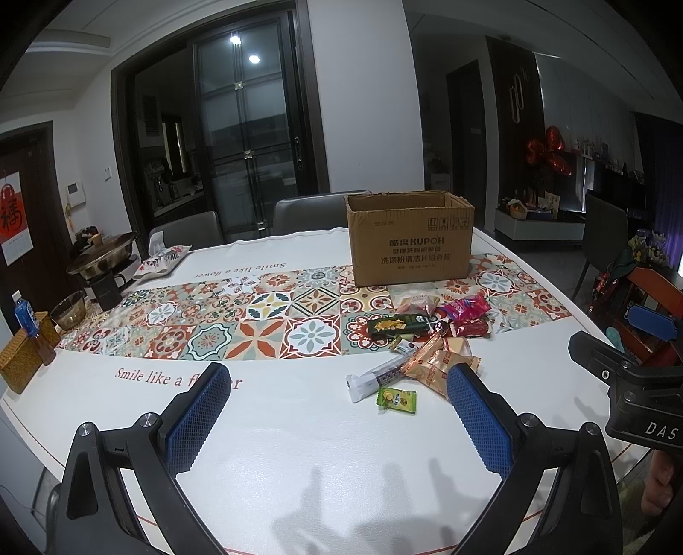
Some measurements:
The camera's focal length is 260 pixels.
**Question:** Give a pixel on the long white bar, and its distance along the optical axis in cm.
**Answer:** 376,378, 29.1 centimetres

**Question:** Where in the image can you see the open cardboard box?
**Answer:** 410,239

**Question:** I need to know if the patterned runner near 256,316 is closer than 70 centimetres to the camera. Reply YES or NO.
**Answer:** YES

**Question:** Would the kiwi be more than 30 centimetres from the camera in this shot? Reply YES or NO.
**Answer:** The camera can't see the kiwi from here.

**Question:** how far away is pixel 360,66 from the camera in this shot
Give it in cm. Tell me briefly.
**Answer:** Looks like 111.0 centimetres.

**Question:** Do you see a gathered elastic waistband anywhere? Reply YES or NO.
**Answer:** NO

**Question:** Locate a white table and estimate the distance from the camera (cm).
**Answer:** 278,436, 25.2 centimetres

